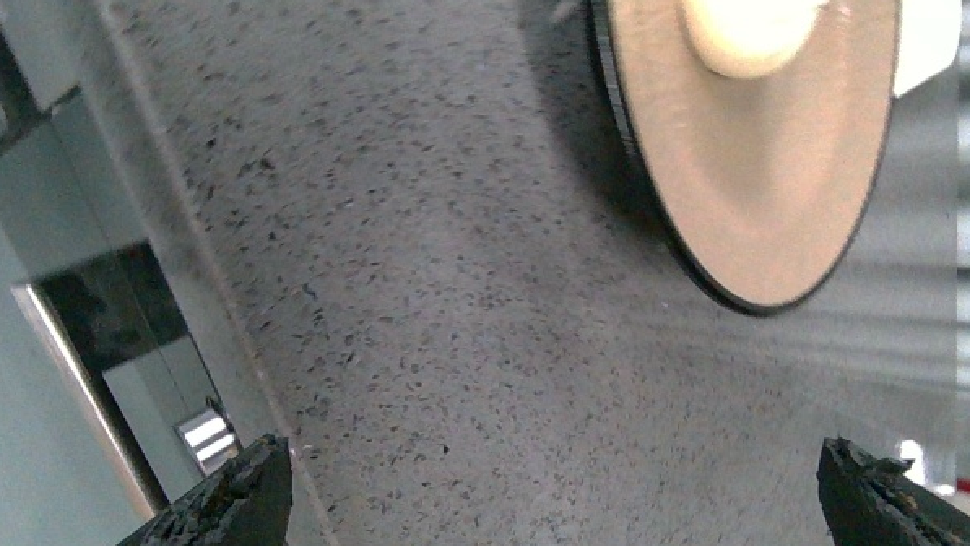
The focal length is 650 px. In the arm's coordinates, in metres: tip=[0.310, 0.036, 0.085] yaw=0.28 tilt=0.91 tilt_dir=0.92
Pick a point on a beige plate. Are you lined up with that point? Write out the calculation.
Beige plate: at (761, 164)
Where the gripper would land if it went straight down: (283, 394)
Gap right in the picture ~ 0.183 m
Gap up in the picture ~ 0.079 m
Picture right, in the arm's axes = (cos(yaw), sin(yaw)) = (cos(0.28), sin(0.28)) = (0.961, 0.276)
Picture up, in the arm's axes = (-sin(yaw), cos(yaw)) = (-0.276, 0.961)
Move = gap right * picture right + gap up * picture up = 0.183 * (0.961, 0.276) + 0.079 * (-0.276, 0.961) = (0.154, 0.126) m
New position = tip + move = (0.310, 0.036) + (0.154, 0.126) = (0.464, 0.162) m
Length of the move = sqrt(0.154**2 + 0.126**2) = 0.199 m
Lined up (within 0.02 m)? 0.199 >= 0.02, so no
